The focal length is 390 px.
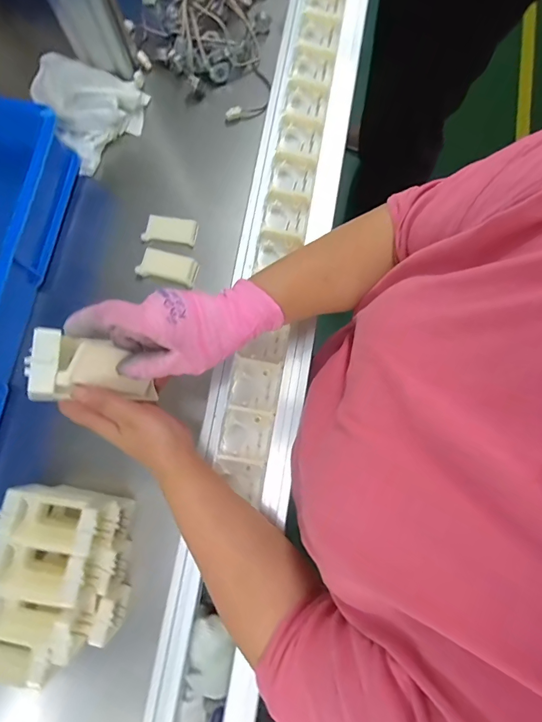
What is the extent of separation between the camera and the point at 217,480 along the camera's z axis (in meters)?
0.345

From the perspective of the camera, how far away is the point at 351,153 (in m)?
1.509

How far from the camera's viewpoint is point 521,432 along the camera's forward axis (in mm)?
189

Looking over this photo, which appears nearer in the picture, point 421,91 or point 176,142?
point 176,142

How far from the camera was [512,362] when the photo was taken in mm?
197

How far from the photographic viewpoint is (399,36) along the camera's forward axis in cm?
98.7

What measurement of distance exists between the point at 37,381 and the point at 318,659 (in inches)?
10.69

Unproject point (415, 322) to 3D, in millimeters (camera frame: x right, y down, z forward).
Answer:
(92, -24, 246)

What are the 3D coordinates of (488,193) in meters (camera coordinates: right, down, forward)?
(0.134, -0.103, 0.241)

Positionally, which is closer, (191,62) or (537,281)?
(537,281)

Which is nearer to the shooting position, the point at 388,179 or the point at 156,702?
the point at 156,702

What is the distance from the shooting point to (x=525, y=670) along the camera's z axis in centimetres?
14.7

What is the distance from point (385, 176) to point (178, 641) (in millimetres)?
1463

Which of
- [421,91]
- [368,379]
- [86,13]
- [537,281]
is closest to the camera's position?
[537,281]

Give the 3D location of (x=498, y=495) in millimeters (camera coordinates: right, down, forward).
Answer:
(110, 65, 188)

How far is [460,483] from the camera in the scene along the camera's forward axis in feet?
0.660

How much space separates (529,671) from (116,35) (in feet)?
2.667

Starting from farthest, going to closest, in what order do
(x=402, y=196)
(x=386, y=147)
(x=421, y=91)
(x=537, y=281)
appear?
(x=386, y=147), (x=421, y=91), (x=402, y=196), (x=537, y=281)

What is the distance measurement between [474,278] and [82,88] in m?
0.665

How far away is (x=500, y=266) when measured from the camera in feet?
0.680

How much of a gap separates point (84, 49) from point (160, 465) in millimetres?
661

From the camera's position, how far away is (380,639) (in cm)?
21.4

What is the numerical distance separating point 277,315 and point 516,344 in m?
0.188
